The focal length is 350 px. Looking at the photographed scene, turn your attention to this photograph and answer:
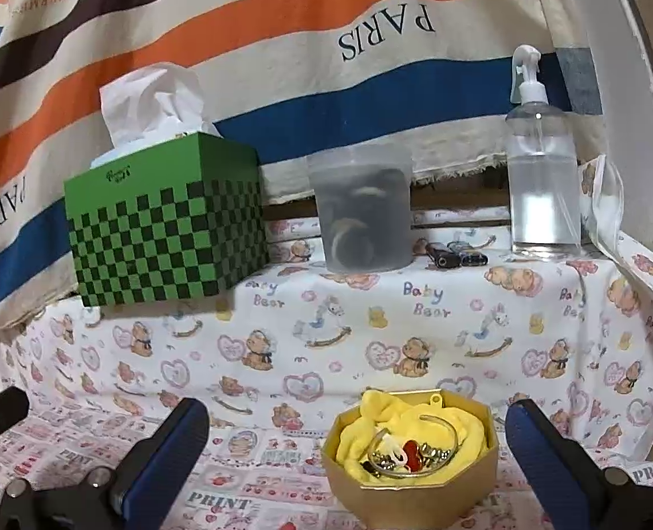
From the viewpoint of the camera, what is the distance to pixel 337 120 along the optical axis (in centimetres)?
35.5

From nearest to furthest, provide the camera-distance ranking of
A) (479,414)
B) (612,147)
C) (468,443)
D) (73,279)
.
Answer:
(468,443)
(479,414)
(612,147)
(73,279)

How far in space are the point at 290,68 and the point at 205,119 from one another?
0.111 meters

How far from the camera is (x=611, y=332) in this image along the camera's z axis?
22.7 cm

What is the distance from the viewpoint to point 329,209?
28.9 cm

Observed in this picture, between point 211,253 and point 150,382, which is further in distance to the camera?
point 150,382

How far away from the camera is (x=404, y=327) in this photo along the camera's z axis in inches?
10.49

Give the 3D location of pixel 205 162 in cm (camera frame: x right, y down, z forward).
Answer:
(-9.6, -8.2, 26.0)

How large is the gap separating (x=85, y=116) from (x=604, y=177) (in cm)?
54.9

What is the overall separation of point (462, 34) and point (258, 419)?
43.9cm

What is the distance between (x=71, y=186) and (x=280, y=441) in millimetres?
320

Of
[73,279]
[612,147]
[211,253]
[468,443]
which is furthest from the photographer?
[73,279]

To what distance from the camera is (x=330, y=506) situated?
201mm

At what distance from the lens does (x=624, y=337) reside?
22.6 centimetres

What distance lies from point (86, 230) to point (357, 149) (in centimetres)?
26.1

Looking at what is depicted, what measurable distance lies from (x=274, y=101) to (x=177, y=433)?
1.133ft

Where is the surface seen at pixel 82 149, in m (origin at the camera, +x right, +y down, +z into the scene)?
(-0.290, -0.143, 0.325)

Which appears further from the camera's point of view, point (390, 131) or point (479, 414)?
point (390, 131)

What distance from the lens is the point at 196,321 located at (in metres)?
0.299

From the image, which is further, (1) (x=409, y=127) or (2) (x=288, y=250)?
(2) (x=288, y=250)

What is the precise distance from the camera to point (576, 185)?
0.825ft

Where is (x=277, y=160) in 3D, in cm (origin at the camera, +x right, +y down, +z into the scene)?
(-5.4, -11.4, 37.0)

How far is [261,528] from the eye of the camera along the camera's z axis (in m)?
0.180
